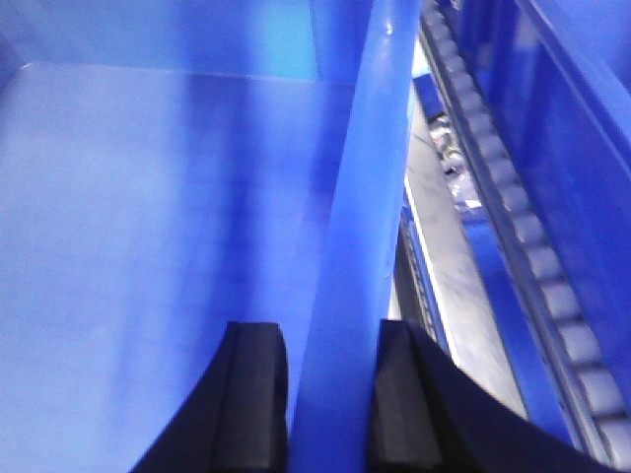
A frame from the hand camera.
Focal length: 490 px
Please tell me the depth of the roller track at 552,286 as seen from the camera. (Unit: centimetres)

37.8 cm

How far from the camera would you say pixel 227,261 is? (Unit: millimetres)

299 mm

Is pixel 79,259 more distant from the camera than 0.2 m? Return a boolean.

true

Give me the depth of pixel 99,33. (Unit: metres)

0.347 m

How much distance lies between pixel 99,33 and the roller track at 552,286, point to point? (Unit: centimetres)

38.3 cm

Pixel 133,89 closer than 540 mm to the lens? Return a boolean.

true

